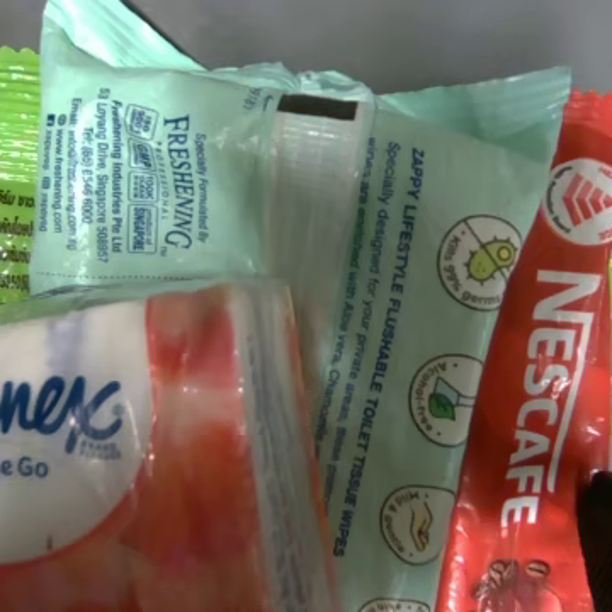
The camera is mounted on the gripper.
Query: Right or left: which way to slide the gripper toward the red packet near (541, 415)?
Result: right
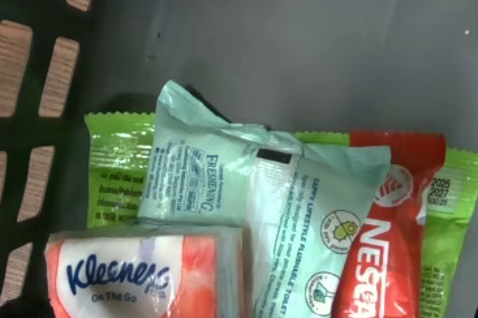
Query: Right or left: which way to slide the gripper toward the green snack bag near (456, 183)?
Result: right
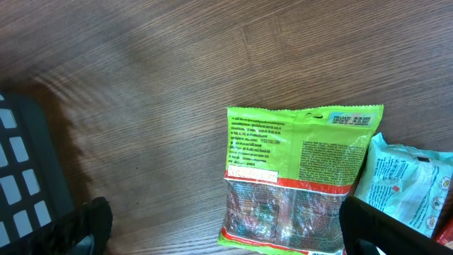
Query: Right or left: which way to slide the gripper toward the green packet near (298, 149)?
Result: right
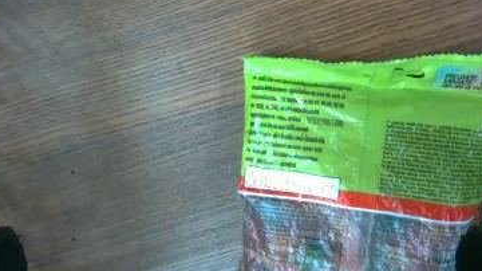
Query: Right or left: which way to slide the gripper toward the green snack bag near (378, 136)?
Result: right
